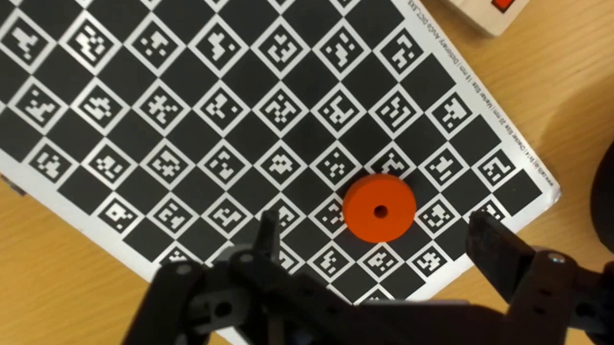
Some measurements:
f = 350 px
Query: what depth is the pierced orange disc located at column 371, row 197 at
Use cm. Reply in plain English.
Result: The z-distance from the camera to the pierced orange disc located at column 371, row 197 is 17.5 centimetres.
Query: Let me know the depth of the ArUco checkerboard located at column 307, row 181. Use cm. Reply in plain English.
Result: The ArUco checkerboard located at column 307, row 181 sits 18.3 centimetres from the camera.
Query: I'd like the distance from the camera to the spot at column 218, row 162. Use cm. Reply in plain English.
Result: The spot at column 218, row 162 sits 17.7 centimetres from the camera.
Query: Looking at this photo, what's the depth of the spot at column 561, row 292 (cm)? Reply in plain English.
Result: Measured from the camera, the spot at column 561, row 292 is 9.1 centimetres away.
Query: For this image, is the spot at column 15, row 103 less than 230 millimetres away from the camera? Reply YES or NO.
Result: YES
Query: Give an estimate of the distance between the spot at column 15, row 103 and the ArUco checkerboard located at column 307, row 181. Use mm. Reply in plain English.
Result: distance from the spot at column 15, row 103 to the ArUco checkerboard located at column 307, row 181 is roughly 142 millimetres
